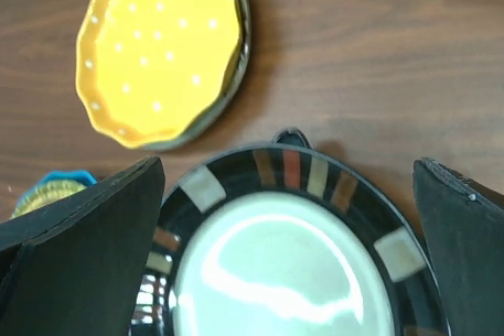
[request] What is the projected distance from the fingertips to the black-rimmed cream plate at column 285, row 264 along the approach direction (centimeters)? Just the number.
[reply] 2.2
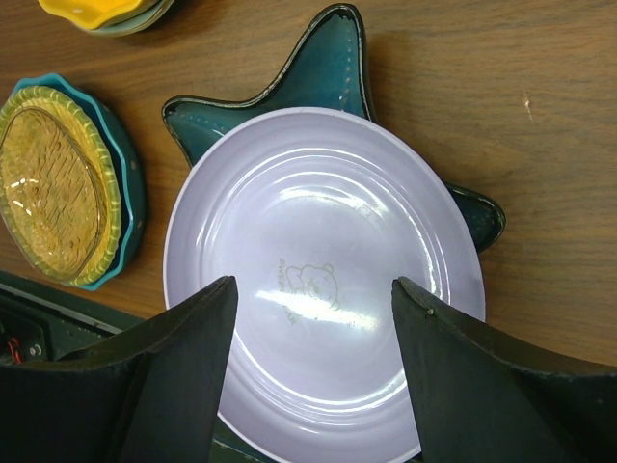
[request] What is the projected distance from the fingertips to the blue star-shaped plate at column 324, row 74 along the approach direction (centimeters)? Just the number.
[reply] 11.5
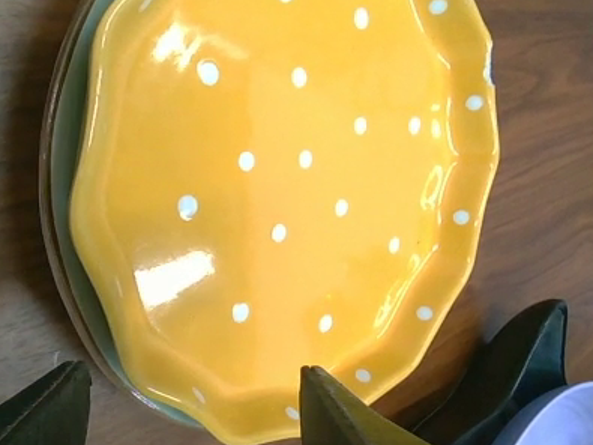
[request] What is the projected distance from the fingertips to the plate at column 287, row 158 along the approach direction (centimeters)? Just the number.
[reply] 8.8
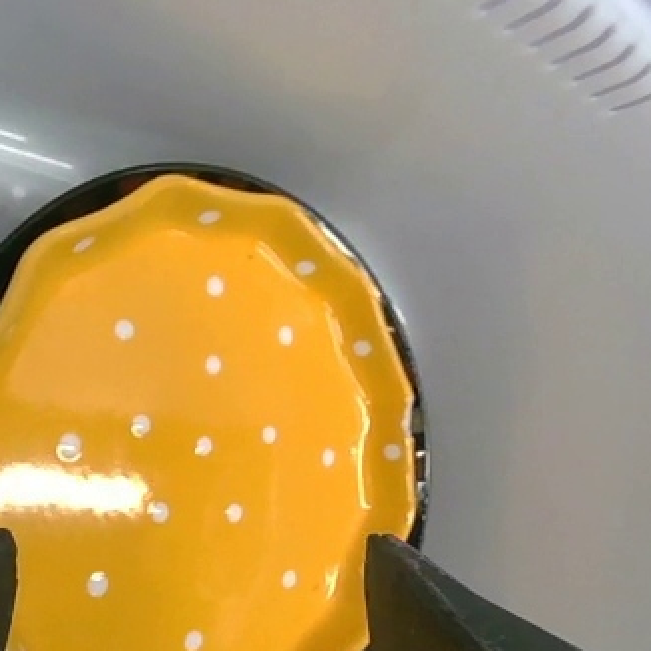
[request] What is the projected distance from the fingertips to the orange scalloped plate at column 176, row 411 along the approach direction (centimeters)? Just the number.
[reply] 9.7
